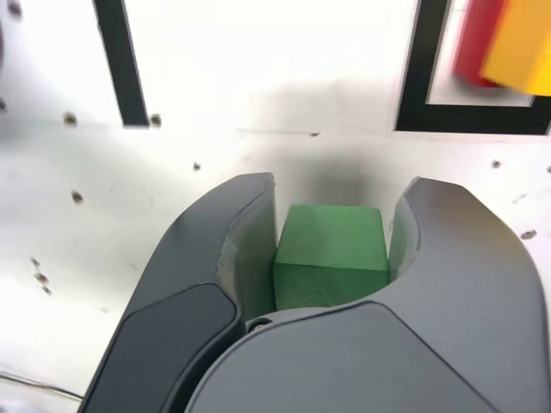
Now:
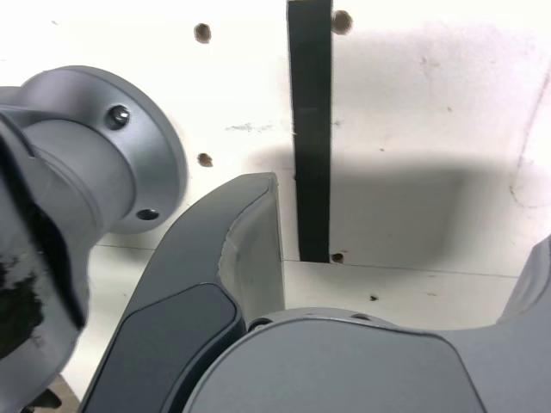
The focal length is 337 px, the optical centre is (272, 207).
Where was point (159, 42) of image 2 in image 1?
out of view
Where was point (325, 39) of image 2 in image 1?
out of view
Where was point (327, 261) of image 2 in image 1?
[147, 123]
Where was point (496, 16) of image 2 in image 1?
out of view
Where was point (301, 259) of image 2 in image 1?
[125, 124]
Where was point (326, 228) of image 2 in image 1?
[138, 86]
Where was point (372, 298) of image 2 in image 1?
[196, 167]
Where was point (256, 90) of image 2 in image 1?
out of view
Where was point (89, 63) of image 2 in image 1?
out of view
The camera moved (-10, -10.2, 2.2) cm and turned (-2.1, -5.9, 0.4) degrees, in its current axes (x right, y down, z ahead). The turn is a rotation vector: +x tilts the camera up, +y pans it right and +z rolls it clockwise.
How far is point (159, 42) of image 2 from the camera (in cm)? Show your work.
In image 1: out of view, so can't triangulate
Depth ≈ 16.4 cm
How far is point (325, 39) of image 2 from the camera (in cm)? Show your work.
In image 1: out of view, so can't triangulate
Depth ≈ 15.0 cm
